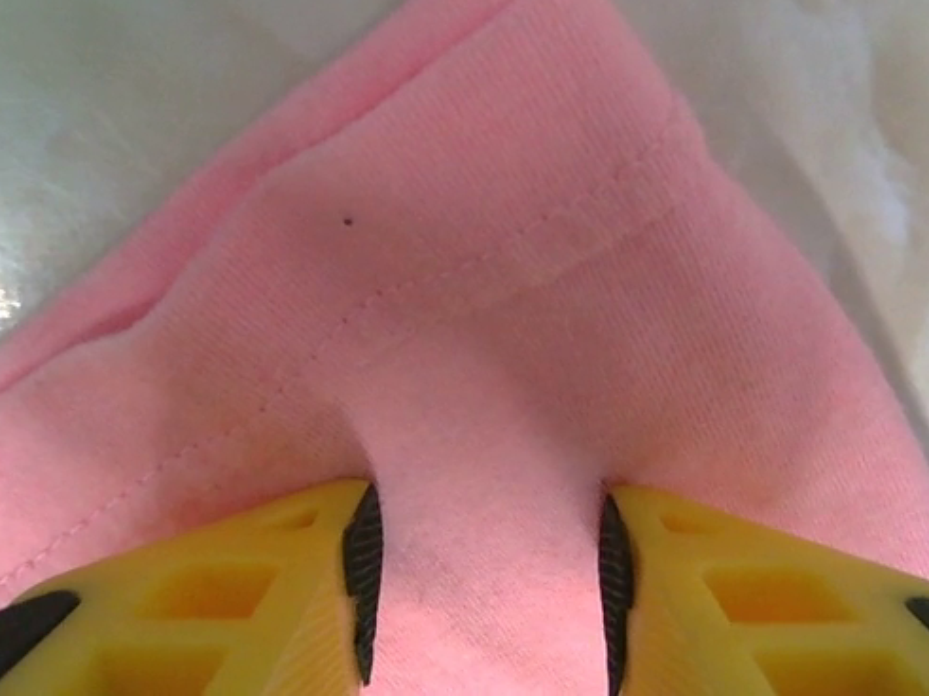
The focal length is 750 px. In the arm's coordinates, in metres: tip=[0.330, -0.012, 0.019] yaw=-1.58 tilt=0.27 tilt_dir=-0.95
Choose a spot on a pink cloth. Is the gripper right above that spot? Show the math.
Pink cloth: pixel (473, 278)
Spot straight below the gripper: (482, 493)
Offset right in the image ≈ -0.001 m
Offset up in the image ≈ 0.031 m
Image right, in the arm's axes = (cos(yaw), sin(yaw)) = (cos(-1.58), sin(-1.58)) = (-0.009, -1.000)
Image up, in the arm's axes = (-sin(yaw), cos(yaw)) = (1.000, -0.009)
Move = offset right · image right + offset up · image up = -0.001 · (-0.009, -1.000) + 0.031 · (1.000, -0.009) = (0.031, 0.001) m
Goal = tip + move = (0.330, -0.012) + (0.031, 0.001) = (0.361, -0.011) m
Distance to move = √(0.031² + 0.001²) = 0.031 m
Lined up (within 0.02 m)? 0.031 ≥ 0.02, so no
